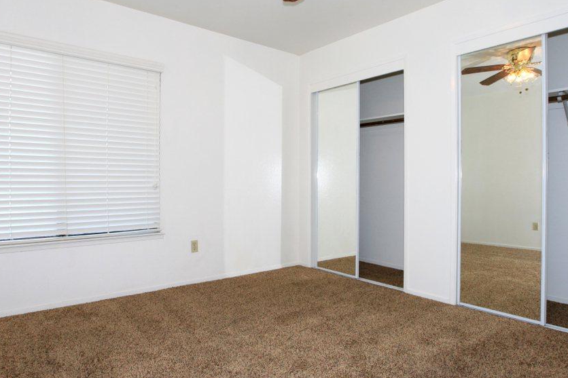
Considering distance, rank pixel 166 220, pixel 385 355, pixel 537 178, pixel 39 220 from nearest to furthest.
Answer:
pixel 385 355 < pixel 537 178 < pixel 39 220 < pixel 166 220

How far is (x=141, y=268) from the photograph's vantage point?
3658 millimetres

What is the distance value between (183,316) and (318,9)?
9.49 ft

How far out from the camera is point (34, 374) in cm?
215

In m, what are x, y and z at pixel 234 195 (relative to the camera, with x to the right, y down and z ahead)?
(-0.53, 0.07, 4.20)

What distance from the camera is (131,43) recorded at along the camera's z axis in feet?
11.8

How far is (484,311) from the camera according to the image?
292cm

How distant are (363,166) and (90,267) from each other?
2954mm

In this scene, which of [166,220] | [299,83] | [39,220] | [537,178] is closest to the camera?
[537,178]

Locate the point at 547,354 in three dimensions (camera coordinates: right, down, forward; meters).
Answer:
(1.59, 1.00, 2.18)

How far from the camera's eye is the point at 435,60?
10.6 ft

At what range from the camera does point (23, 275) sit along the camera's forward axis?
10.2ft

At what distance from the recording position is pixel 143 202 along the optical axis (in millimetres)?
3694

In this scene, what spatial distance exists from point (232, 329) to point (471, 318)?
1.79m

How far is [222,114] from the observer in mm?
4104

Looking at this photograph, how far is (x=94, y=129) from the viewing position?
11.2 feet

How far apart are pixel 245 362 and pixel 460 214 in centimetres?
207

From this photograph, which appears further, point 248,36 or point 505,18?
point 248,36

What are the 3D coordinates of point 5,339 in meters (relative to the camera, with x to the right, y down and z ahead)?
(-1.80, 0.98, 2.62)

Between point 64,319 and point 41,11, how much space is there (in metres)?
2.44

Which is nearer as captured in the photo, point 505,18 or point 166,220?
point 505,18

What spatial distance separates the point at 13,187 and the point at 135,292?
4.35ft

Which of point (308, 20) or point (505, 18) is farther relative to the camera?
point (308, 20)
